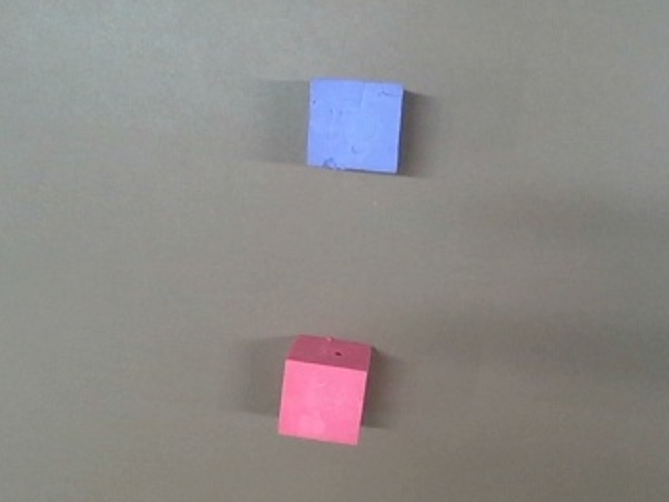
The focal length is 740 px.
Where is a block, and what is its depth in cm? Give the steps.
Position in the image: (325, 367)
Opposite edges: (316, 438), (331, 338)
Apparent size = √((331 − 316)² + (438 − 338)²) = 101 px
Physical size ≈ 7.8 cm
Distance = focal length × physical size / apparent size = 740 × 7.8 / 101 = 57.1 cm
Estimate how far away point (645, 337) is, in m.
0.590
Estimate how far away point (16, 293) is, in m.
0.585
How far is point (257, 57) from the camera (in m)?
0.545
